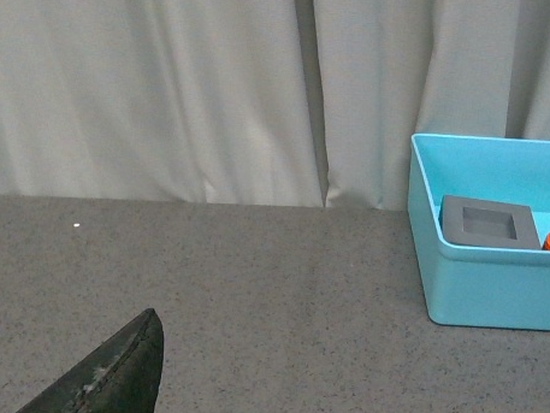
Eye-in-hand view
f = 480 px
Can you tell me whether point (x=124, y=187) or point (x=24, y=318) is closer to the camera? point (x=24, y=318)
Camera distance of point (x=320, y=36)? roughly 51.9cm
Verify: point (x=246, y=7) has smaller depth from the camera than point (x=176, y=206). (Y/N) Y
